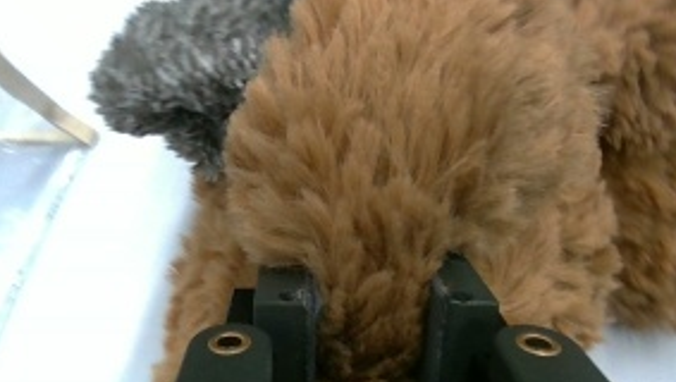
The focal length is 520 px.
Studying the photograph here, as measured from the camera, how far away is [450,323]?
77 mm

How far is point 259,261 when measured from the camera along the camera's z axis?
0.295 ft

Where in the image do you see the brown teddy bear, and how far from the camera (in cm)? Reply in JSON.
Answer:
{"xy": [419, 142], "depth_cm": 8.7}

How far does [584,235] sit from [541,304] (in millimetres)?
30

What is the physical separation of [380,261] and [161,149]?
22.5cm

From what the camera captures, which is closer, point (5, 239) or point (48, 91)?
point (5, 239)

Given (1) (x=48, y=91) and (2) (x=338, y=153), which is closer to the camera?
(2) (x=338, y=153)

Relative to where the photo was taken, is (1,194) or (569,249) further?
(1,194)

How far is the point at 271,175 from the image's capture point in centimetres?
8.8

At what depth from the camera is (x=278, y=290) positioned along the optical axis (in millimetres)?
81

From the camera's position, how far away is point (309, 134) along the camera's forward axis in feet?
0.29

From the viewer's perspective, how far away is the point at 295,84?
9.0 cm

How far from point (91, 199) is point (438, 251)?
0.23 metres

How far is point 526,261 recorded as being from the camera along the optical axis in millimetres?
114

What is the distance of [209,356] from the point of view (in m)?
0.07

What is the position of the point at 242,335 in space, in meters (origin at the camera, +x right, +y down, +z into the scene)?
(-0.014, 0.021, 0.072)

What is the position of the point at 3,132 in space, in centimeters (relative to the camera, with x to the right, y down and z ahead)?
(-19.9, -3.5, 29.7)

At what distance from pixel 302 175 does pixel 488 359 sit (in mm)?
41
